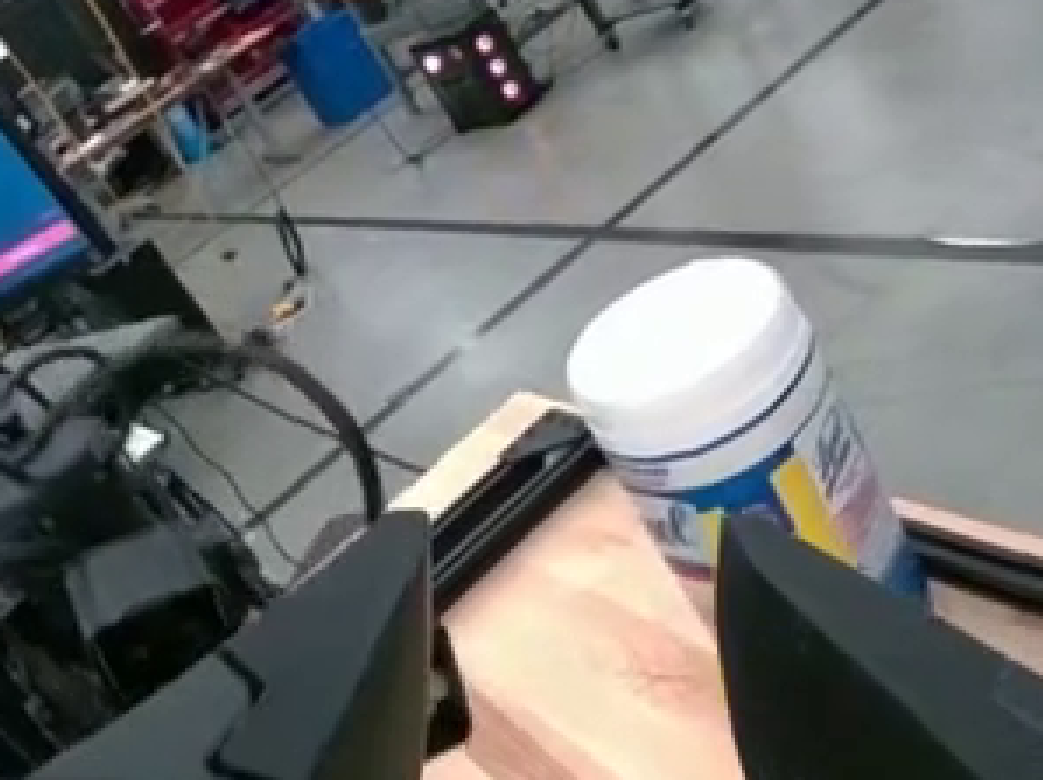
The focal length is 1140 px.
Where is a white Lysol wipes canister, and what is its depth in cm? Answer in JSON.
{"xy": [750, 431], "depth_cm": 47.5}
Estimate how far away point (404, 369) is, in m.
3.539
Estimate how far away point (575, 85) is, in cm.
520.4
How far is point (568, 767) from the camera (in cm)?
62.1
